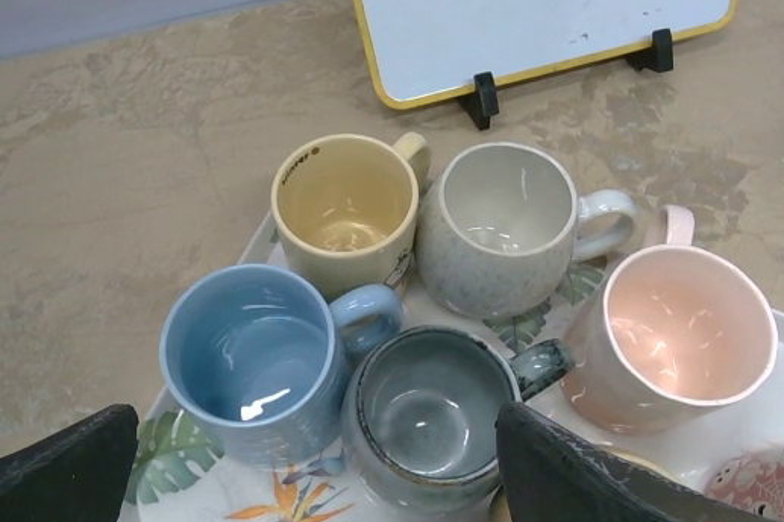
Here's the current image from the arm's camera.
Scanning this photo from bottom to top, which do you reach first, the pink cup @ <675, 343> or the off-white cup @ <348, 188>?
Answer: the pink cup
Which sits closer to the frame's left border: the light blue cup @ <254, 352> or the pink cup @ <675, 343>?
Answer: the light blue cup
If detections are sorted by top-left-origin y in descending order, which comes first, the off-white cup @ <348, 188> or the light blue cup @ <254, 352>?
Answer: the light blue cup
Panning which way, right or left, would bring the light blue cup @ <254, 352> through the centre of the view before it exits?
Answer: left
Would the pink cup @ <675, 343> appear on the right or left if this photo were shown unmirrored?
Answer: right
